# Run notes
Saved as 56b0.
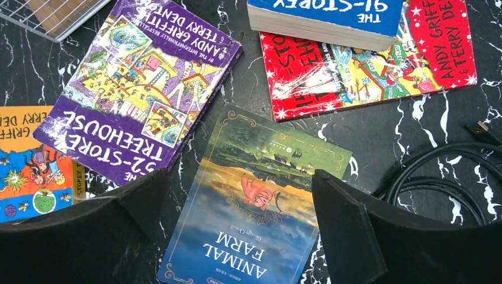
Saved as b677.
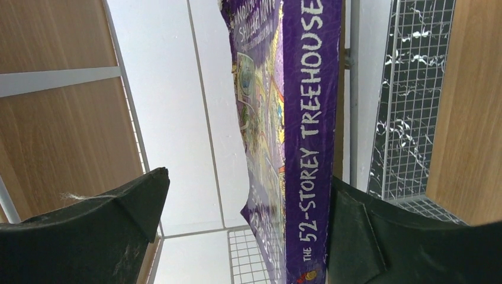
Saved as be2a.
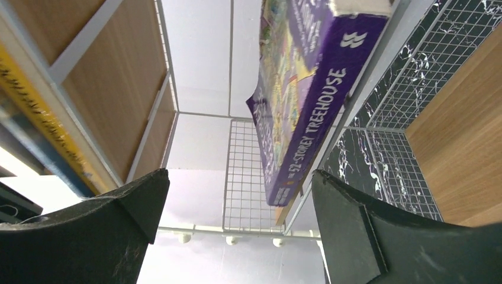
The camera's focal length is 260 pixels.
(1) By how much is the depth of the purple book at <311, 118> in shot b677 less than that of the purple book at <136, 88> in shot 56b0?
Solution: 7.5 inches
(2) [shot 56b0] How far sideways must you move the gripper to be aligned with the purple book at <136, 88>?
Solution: Left 4.4 inches
